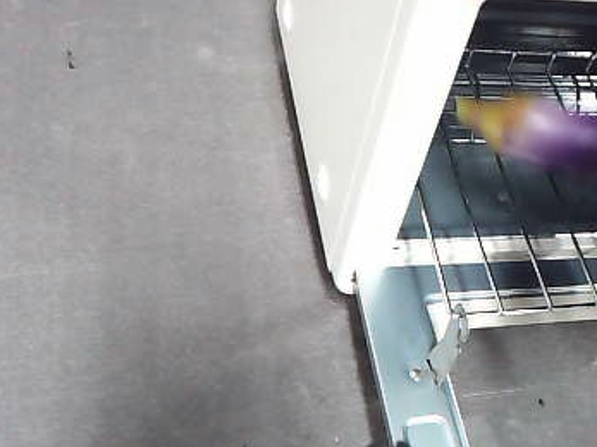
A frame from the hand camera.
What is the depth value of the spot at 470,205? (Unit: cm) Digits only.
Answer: 36.7
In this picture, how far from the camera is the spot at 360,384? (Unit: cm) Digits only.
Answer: 37.0
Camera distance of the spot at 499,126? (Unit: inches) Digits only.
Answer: 12.3
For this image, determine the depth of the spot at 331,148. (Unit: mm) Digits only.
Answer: 360
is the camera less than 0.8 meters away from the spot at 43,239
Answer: yes
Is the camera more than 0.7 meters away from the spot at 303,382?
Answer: no
